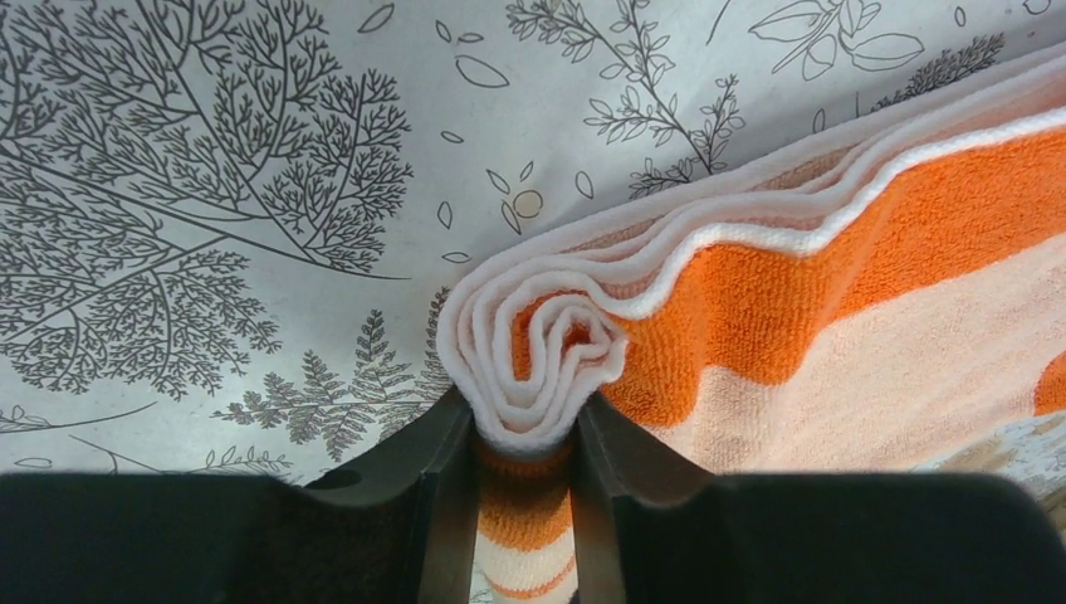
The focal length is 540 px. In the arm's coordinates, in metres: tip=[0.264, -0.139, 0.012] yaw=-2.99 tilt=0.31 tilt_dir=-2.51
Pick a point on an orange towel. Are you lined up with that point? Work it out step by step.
Orange towel: at (805, 308)
Where the gripper would land: (525, 378)
Offset right in the picture ≈ 0.069 m
Offset up in the picture ≈ 0.023 m
Picture right, in the arm's axes = (cos(yaw), sin(yaw)) = (cos(-2.99), sin(-2.99)) = (-0.989, -0.151)
Picture up, in the arm's axes = (-sin(yaw), cos(yaw)) = (0.151, -0.989)
Move = offset right * picture right + offset up * picture up = 0.069 * (-0.989, -0.151) + 0.023 * (0.151, -0.989) = (-0.065, -0.033) m
Goal = tip + move = (0.264, -0.139) + (-0.065, -0.033) = (0.199, -0.172) m
Length of the move = sqrt((-0.065)^2 + (-0.033)^2) = 0.073 m
Lined up (within 0.02 m)? 0.073 >= 0.02, so no
